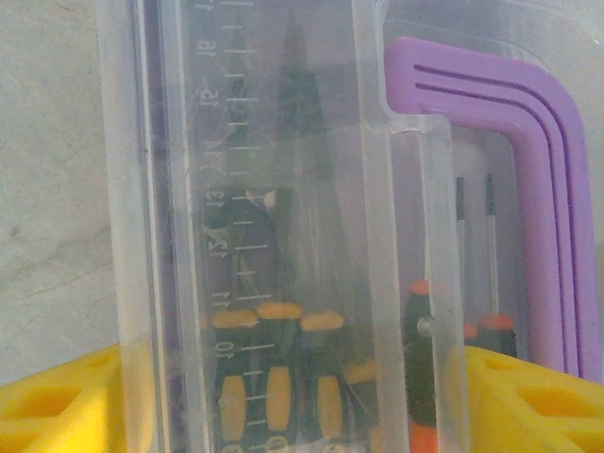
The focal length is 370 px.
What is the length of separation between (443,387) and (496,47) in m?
0.23

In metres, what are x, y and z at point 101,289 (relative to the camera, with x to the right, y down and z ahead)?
(-0.096, 0.030, 0.180)

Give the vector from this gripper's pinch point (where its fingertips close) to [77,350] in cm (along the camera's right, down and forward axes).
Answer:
(-10.7, 2.4, 8.5)

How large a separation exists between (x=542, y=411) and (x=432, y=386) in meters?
0.03

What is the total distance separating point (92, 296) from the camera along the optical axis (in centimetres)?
17.9

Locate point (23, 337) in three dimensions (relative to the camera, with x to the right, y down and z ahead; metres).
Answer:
(-0.128, 0.051, 0.172)

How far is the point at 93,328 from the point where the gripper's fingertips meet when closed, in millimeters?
133

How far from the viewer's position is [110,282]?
0.18 meters

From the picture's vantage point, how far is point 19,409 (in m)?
0.07

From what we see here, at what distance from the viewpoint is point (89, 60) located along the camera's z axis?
0.18 metres

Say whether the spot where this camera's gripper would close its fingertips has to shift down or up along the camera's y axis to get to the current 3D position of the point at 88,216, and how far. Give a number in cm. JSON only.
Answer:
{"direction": "up", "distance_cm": 4.1}

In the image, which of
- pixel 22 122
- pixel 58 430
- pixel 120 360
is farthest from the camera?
pixel 22 122

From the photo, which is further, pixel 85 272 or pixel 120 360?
pixel 85 272

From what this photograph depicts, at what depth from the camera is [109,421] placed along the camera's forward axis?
0.242 ft

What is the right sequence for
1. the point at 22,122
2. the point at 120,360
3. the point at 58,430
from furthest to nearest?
the point at 22,122, the point at 120,360, the point at 58,430

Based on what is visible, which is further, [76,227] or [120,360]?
[76,227]

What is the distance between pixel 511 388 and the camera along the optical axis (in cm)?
6.9

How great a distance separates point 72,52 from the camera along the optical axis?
0.18m

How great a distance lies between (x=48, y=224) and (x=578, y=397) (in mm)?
204

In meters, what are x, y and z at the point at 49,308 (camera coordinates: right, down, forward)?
(-0.117, 0.038, 0.174)

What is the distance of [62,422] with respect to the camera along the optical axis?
0.06m

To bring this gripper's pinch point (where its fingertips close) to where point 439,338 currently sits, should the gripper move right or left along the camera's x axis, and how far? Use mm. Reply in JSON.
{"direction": "right", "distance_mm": 32}

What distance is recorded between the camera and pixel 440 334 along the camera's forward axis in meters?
0.08
